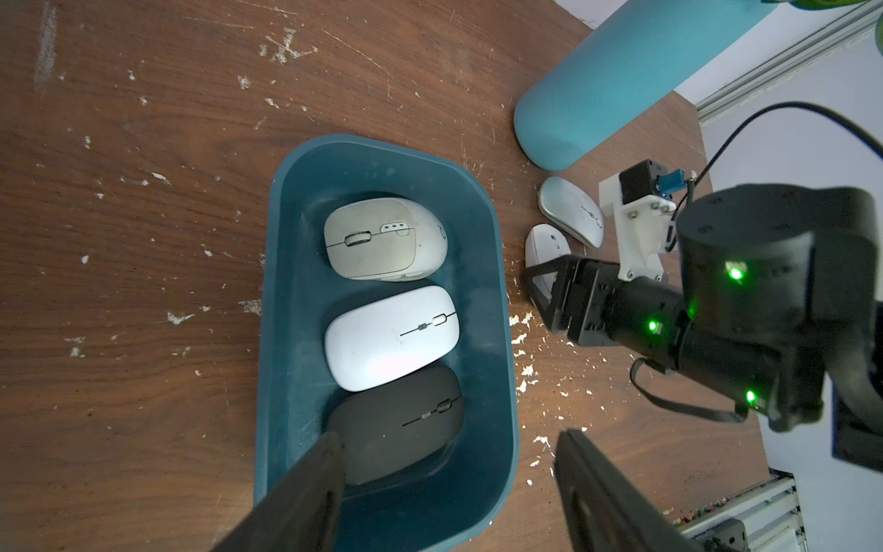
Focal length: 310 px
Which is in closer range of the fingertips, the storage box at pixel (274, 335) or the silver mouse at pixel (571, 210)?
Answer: The storage box.
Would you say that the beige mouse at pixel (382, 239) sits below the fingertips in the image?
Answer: Nope.
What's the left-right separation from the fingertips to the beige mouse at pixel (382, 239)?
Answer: 4.5 cm to the left.
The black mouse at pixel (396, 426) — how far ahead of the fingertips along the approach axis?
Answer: 8.7 cm.
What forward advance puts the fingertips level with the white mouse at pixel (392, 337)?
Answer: 11.9 cm.
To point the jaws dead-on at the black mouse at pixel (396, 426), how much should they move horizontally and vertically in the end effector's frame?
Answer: 3.4 cm to the left, 10.1 cm down.
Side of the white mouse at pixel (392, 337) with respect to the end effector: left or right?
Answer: Left.
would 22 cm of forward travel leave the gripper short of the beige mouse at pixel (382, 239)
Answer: Nope.
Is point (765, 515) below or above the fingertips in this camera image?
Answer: Below.
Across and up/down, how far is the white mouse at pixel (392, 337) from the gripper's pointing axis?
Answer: 3.8 cm to the left, 5.3 cm down.
